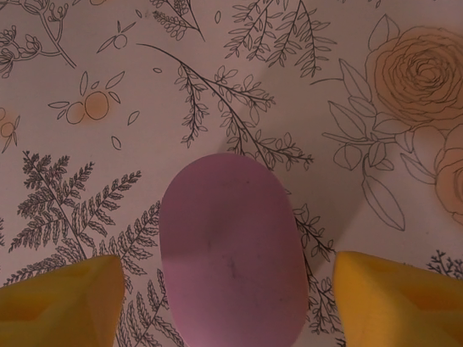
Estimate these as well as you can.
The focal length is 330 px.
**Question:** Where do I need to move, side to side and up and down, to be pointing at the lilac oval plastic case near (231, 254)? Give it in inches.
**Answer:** Right by 0.0 in; up by 0.3 in.

